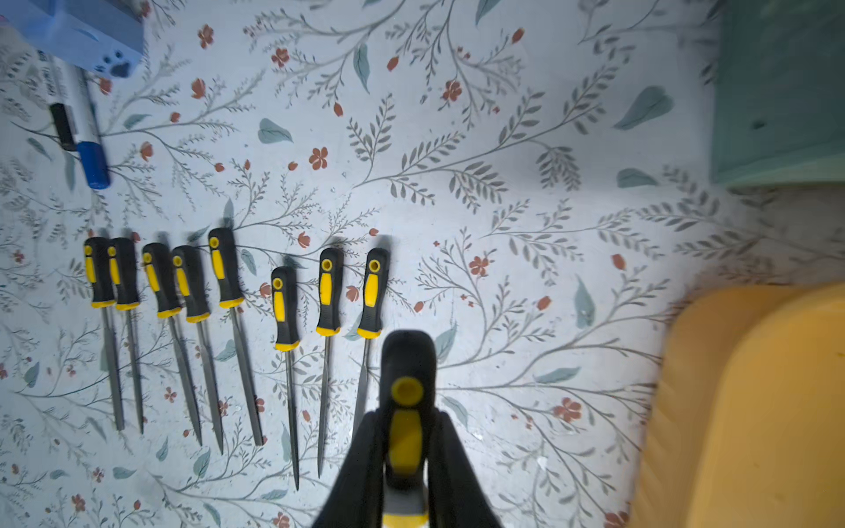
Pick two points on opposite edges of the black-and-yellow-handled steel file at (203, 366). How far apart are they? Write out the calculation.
Real size ≈ 15.9 cm
Edge pixels: (184, 245), (214, 434)
Apparent size = √((214 − 184)² + (434 − 245)²) = 191 px
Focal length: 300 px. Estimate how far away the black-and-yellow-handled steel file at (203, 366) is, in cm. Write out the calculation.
Distance = focal length × real size ÷ apparent size = 300 × 15.9 ÷ 191 = 25.0 cm
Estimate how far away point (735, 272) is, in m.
0.174
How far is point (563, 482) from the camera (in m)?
0.201
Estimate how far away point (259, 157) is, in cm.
24.6
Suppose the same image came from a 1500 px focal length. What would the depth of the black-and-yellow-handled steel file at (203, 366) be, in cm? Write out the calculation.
Distance = focal length × real size ÷ apparent size = 1500 × 15.9 ÷ 191 = 124.9 cm
